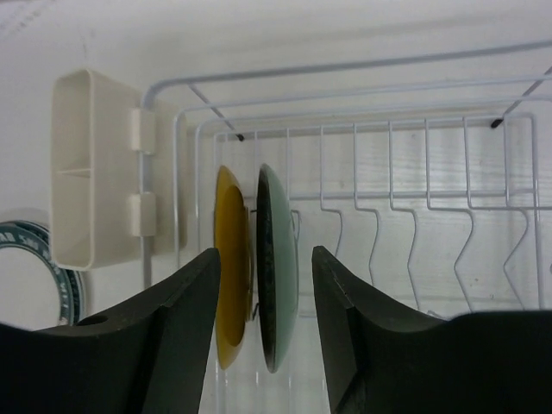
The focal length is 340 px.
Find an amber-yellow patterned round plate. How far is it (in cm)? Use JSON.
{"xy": [230, 211], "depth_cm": 21.5}
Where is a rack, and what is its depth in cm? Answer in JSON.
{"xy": [385, 164], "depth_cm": 31.3}
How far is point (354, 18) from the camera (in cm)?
32.0
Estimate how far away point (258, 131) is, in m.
0.34
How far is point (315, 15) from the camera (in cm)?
32.9
